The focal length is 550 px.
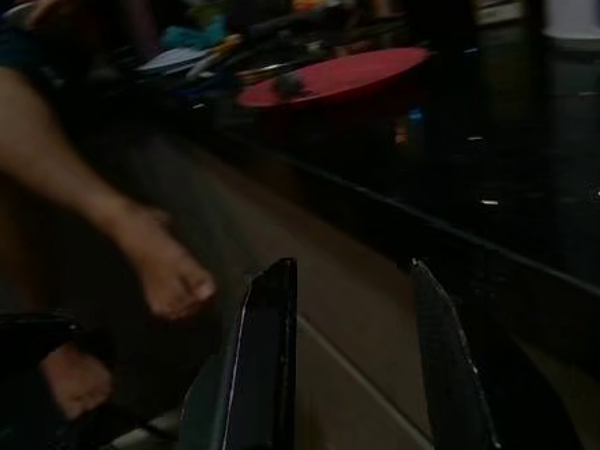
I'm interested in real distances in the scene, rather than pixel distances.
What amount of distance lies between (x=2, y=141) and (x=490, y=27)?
72.0 centimetres

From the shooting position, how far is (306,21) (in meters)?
0.954

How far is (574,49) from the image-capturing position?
52.9 cm

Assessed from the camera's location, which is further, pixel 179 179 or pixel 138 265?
pixel 179 179

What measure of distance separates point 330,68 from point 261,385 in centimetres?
66.5

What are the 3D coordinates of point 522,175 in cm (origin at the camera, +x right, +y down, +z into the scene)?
(11.7, -2.7, 28.8)

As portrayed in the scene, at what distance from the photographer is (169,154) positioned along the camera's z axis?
103.4cm

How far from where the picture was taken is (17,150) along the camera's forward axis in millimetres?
798

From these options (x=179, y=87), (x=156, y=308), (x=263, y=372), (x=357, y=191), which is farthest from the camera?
(x=179, y=87)

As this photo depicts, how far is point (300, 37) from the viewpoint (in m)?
0.977

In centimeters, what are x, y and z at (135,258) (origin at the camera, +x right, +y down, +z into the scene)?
(-22.8, 4.4, 77.3)

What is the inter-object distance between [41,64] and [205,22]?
0.475 meters

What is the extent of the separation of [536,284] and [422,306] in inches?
5.21

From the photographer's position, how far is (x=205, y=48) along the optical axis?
1.315 m

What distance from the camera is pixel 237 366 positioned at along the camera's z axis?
0.078 meters

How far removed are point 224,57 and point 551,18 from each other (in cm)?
67.2

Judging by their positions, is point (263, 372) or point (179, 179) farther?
point (179, 179)

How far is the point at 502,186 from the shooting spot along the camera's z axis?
0.923ft

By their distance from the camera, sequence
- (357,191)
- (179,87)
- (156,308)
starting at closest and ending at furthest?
(357,191) → (156,308) → (179,87)

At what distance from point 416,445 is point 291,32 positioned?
0.750m

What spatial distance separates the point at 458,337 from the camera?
0.084m

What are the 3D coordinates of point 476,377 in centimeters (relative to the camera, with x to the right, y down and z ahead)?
(2.4, 2.1, 7.6)
